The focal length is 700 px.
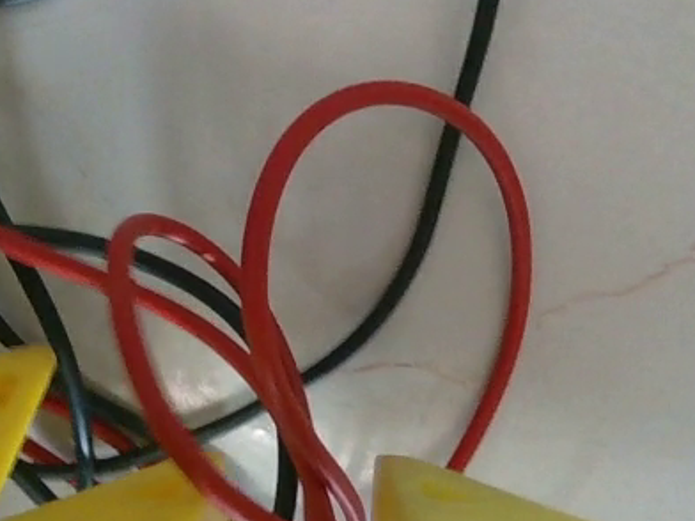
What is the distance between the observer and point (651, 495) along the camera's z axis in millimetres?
128

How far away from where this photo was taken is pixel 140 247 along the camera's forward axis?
124mm

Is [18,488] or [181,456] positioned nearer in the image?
[181,456]

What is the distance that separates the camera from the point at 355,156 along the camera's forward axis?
118mm

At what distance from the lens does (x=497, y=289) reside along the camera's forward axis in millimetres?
122

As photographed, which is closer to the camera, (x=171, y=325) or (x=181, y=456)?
(x=181, y=456)

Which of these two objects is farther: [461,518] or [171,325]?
[171,325]

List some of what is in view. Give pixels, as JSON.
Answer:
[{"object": "cables", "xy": [383, 89]}]

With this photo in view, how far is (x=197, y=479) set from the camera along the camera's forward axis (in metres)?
0.08

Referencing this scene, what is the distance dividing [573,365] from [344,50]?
2.62 inches

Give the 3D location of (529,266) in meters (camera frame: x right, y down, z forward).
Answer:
(0.030, 0.001, 0.120)

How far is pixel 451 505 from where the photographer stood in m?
0.08

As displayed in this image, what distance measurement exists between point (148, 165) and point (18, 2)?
3.6 centimetres

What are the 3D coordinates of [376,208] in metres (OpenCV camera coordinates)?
(0.005, -0.009, 0.120)

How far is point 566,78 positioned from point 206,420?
88 millimetres

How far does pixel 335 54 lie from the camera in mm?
115

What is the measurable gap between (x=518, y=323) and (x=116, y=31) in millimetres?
85

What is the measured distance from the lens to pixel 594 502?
0.425ft
